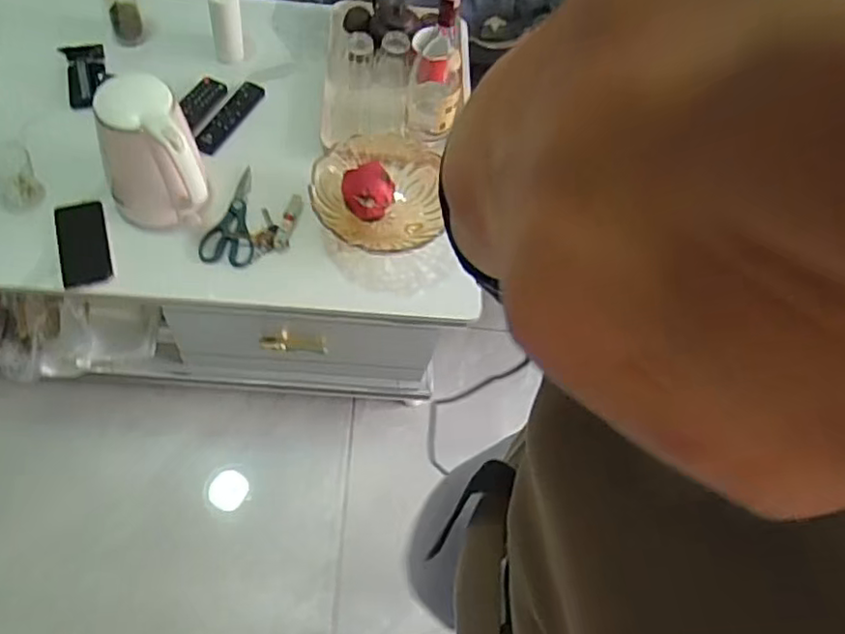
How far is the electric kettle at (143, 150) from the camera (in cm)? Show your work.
Edge pixels: (130, 73), (169, 229)
Real size across the line of sight ~ 23.7 cm
Size in the image = sqrt((169 - 130)**2 + (229 - 73)**2) = 161 px
Focal length ~ 640 px
Distance from the camera = focal length * real size / size in the image = 640 * 23.7 / 161 = 94.2 cm
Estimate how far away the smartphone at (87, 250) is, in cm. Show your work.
Edge pixels: (76, 204), (89, 285)
Real size across the line of sight ~ 12.7 cm
Size in the image = sqrt((89 - 76)**2 + (285 - 204)**2) = 82 px
Distance from the camera = focal length * real size / size in the image = 640 * 12.7 / 82 = 99.1 cm
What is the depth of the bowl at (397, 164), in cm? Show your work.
Edge pixels: (309, 193), (438, 193)
Real size across the line of sight ~ 20.5 cm
Size in the image = 438 - 309 = 129 px
Distance from the camera = focal length * real size / size in the image = 640 * 20.5 / 129 = 101.7 cm
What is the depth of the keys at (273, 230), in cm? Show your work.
Edge pixels: (294, 194), (272, 252)
Real size across the line of sight ~ 10.1 cm
Size in the image = sqrt((294 - 272)**2 + (252 - 194)**2) = 62 px
Distance from the camera = focal length * real size / size in the image = 640 * 10.1 / 62 = 104.3 cm
